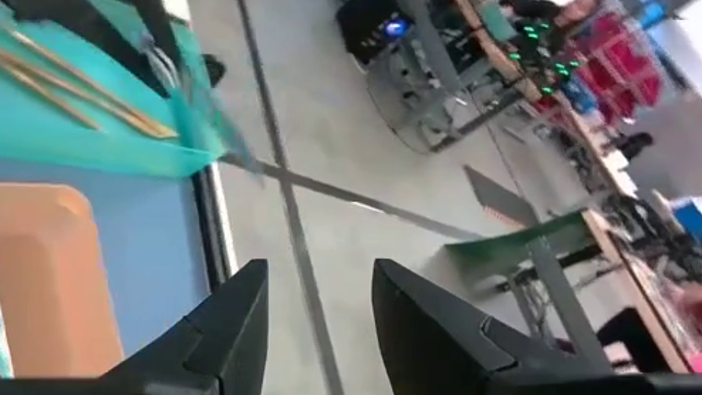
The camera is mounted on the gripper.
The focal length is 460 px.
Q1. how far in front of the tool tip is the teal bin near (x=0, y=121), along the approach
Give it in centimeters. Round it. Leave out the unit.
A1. 27

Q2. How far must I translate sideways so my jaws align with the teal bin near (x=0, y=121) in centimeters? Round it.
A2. 24 to the left

